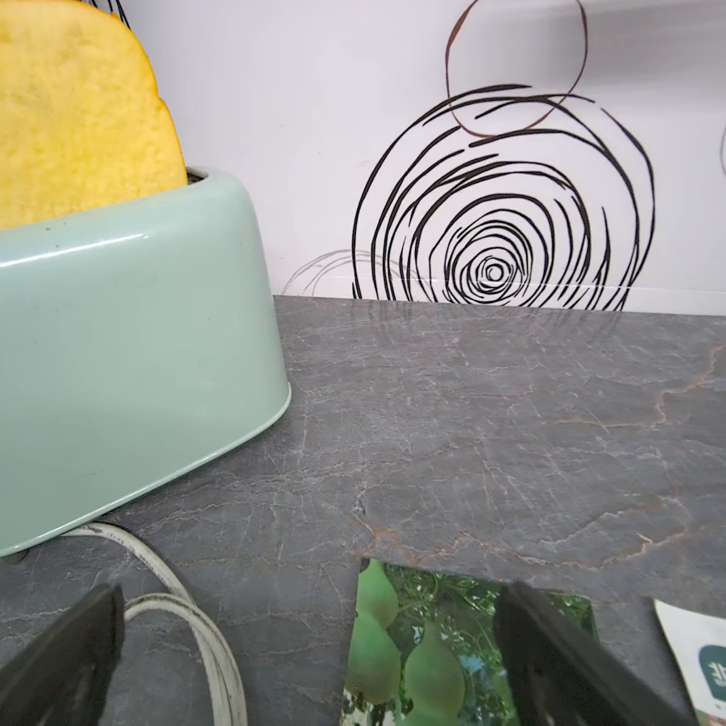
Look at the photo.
Q: Which direction and how far sideways to align the fingertips with the green packet at (421,654)?
A: 5.4 centimetres to the right
Q: Camera distance of the green packet at (421,654)?
A: 19.1 centimetres
